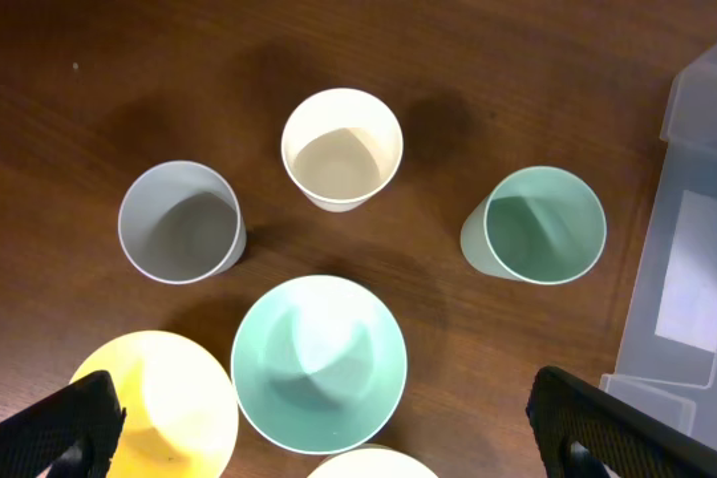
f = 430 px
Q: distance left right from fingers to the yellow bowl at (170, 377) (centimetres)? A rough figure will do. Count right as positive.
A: -12
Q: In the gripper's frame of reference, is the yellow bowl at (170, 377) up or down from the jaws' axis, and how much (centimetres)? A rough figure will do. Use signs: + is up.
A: -17
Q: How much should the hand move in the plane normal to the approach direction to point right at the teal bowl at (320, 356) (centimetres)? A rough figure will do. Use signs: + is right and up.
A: (-1, -16)
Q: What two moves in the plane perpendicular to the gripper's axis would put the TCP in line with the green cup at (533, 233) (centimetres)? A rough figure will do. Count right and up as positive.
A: (+16, -7)
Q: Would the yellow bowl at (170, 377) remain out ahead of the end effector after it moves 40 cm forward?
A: no
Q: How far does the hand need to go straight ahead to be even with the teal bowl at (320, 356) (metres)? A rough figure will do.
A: 0.19
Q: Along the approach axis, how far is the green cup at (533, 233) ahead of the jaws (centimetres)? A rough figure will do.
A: 24
